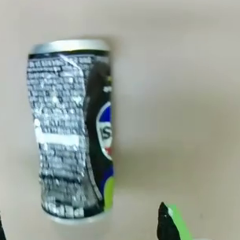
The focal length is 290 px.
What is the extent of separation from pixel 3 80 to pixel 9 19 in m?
0.05

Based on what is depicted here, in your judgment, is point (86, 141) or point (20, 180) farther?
point (20, 180)

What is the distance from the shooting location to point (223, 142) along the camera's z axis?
0.21m

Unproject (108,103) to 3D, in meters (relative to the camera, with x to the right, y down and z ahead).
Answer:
(-0.008, -0.011, 0.187)

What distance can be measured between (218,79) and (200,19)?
4.5 cm

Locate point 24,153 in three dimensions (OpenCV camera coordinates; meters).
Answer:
(-0.077, 0.027, 0.220)

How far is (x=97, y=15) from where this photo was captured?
19.9 centimetres

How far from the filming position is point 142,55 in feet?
0.66

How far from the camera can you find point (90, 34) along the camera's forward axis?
0.660 ft

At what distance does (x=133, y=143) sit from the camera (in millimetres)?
213

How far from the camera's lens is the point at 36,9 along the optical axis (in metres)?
0.20

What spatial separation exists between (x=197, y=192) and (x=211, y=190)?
12 millimetres

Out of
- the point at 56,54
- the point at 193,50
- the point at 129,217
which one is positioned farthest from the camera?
the point at 129,217

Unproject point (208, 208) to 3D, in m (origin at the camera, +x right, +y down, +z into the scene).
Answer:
(0.074, 0.069, 0.219)

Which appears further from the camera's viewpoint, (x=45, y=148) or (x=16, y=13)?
(x=16, y=13)

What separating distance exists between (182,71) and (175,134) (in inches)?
1.83

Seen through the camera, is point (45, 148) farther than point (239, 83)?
No

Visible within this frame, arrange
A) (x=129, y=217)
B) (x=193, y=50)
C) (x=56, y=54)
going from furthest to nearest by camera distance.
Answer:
(x=129, y=217), (x=193, y=50), (x=56, y=54)

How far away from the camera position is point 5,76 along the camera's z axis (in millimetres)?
210

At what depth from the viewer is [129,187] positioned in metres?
0.22

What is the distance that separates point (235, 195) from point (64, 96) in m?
0.16

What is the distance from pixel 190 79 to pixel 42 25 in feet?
0.38

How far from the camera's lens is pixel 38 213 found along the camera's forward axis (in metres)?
0.23
